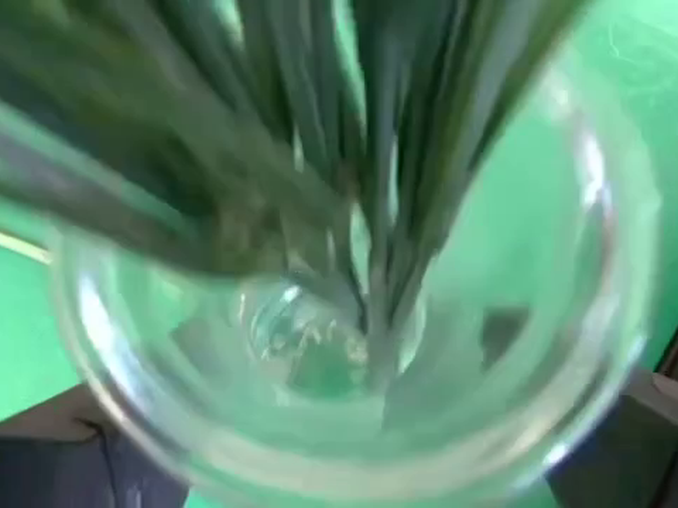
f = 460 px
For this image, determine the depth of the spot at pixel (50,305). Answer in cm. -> 17.9cm
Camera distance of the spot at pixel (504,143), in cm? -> 18.4cm
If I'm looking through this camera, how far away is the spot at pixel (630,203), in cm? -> 18.9cm
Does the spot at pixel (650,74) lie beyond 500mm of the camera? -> no
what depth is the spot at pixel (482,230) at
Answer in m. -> 0.186m
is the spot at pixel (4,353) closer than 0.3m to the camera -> yes
